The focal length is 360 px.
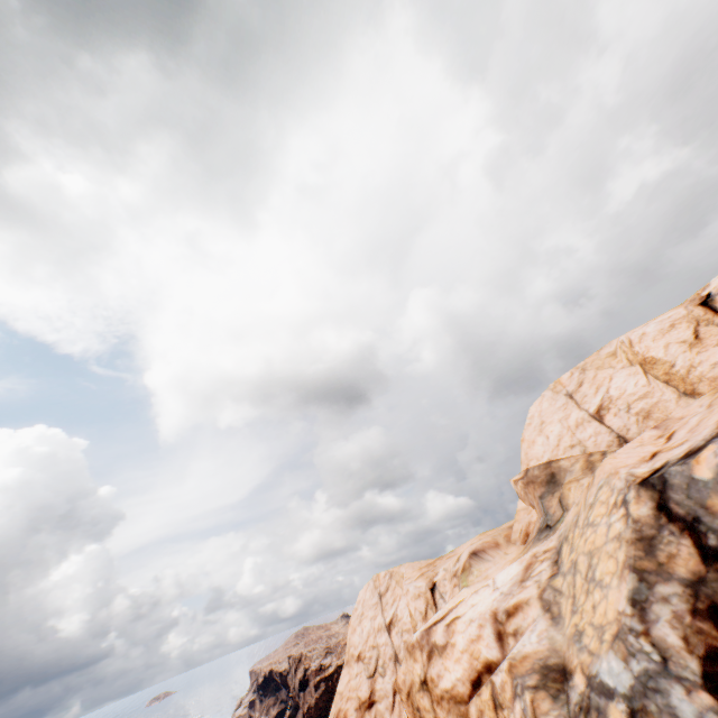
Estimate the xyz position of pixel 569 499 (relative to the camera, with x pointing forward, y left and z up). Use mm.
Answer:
(29266, -17148, -11478)

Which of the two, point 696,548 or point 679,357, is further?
point 679,357

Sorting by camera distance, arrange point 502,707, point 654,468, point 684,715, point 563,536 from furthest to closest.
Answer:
point 563,536 > point 502,707 > point 654,468 > point 684,715

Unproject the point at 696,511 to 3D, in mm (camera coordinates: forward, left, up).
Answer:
(11352, -10660, -4807)

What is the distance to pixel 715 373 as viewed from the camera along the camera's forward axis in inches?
950

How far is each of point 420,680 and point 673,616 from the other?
1371 cm

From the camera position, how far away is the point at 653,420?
28.7 meters

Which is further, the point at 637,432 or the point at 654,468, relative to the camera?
the point at 637,432

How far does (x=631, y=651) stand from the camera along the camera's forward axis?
10453 mm

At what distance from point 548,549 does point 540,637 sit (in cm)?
467

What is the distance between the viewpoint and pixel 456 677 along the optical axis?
55.8 ft

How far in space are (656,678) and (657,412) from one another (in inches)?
975

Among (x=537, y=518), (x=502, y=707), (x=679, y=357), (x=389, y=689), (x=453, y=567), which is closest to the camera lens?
(x=502, y=707)

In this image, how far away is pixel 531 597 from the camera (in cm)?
1584

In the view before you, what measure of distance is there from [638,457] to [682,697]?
25.7 feet

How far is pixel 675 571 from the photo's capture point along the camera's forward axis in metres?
11.0

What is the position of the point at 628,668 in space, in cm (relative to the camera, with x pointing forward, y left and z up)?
(1031, -775, -888)

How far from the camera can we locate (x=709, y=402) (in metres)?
14.8

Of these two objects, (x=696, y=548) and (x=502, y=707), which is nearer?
(x=696, y=548)

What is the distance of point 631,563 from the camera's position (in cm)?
1171

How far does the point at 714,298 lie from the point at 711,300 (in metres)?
0.14

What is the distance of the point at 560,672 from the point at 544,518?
22.8 m

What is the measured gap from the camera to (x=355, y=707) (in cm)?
4644
